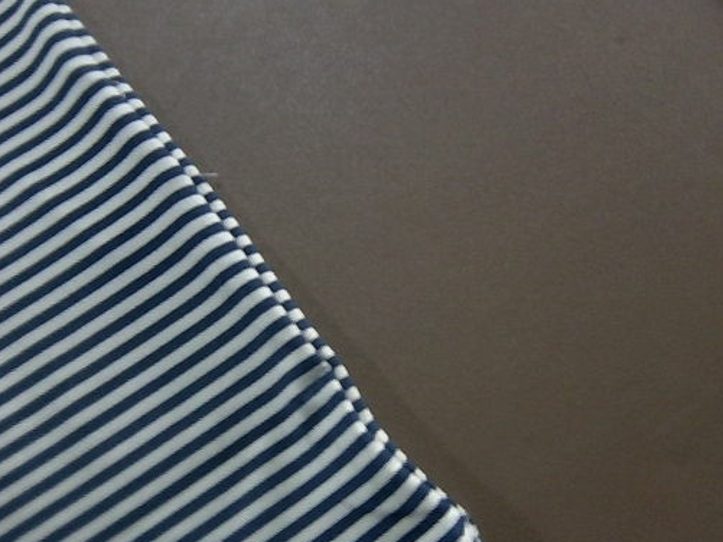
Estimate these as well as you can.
Prompt: Work out how far the spot at pixel <309, 319> is from the camera's viewpoint.
[a] 27.4 cm [b] 62.5 cm [c] 41.4 cm [d] 18.1 cm
Response: [d]

Prompt: From the camera, how far is the spot at pixel <645, 405>?
[a] 31.7 cm [b] 17.5 cm
Response: [b]

Prompt: Which is closer to where the photo was taken from, the spot at pixel <520, 469> or the spot at pixel <339, 30>?
[a] the spot at pixel <339, 30> [b] the spot at pixel <520, 469>
Response: [b]

Prompt: Depth of the spot at pixel <449, 411> from the viewer?
[a] 17.5 cm [b] 36.2 cm
Response: [a]

